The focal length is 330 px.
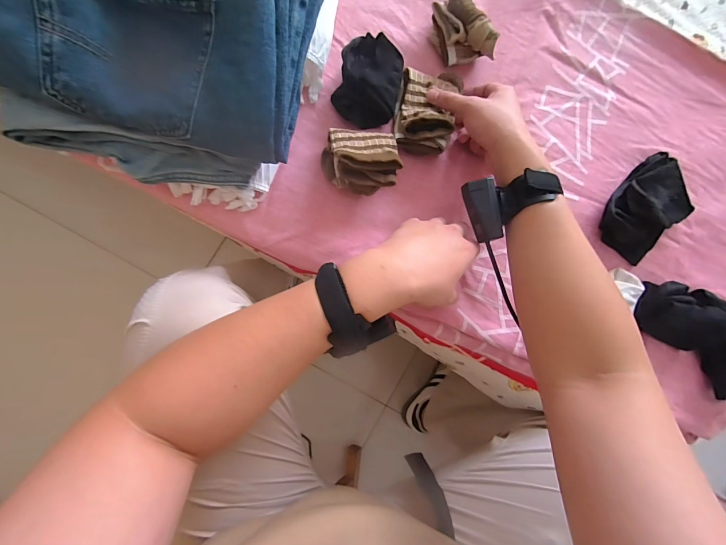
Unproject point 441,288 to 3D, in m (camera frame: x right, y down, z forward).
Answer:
(0.075, 0.015, 0.314)

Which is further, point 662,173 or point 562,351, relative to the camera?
point 662,173

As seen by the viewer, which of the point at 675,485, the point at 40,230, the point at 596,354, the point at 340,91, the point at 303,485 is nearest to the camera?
the point at 675,485

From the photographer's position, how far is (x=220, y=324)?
27.7 cm

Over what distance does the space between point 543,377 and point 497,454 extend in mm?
255

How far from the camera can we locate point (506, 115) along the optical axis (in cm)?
37.4

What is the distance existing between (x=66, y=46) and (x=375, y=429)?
95.2 cm

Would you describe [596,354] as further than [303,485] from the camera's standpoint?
No

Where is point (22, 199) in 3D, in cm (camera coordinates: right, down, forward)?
(-91.2, -19.6, 88.9)

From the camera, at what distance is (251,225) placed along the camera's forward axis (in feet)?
1.388

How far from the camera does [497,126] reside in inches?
14.71

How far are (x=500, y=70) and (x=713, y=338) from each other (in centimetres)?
47.8

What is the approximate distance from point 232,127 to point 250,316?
0.186 metres

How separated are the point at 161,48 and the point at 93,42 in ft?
0.193

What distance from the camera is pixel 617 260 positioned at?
19.22 inches

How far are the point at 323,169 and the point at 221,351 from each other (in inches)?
10.36

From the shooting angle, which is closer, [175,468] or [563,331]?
[175,468]

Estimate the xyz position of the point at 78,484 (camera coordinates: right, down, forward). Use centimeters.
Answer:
(-17.4, 13.0, 20.3)

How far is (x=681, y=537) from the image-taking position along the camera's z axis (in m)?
0.196

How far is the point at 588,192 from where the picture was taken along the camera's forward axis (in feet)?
1.594

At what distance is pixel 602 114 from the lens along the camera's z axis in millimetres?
493

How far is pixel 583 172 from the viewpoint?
49.2 cm

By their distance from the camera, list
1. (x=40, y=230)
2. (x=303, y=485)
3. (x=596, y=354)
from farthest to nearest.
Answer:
(x=40, y=230) → (x=303, y=485) → (x=596, y=354)
